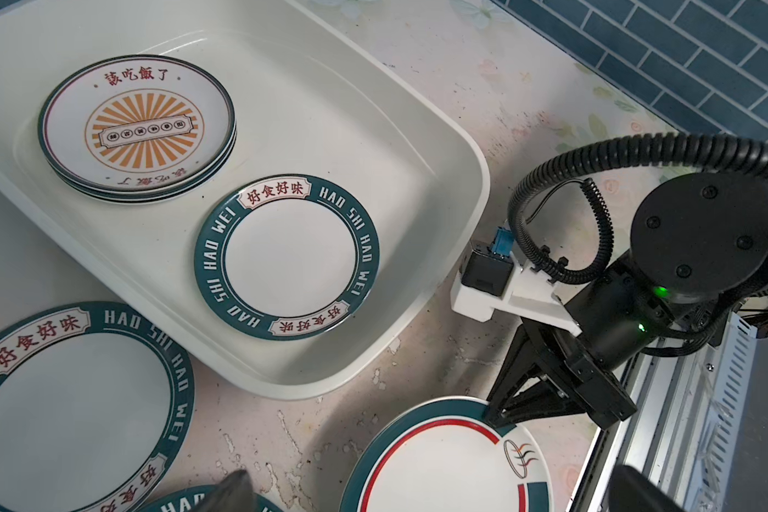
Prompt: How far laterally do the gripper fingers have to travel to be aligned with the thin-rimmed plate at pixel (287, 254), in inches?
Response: 5.7 in to the left

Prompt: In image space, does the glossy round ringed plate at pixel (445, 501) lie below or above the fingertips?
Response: below

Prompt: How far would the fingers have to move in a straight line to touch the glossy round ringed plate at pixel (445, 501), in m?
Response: 0.248 m

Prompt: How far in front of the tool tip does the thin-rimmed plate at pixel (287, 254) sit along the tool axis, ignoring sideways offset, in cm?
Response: 29.6 cm

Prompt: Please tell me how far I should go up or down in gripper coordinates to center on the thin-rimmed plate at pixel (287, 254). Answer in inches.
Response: 2.9 in down

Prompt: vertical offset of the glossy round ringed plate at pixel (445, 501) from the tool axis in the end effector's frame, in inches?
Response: 8.2 in down

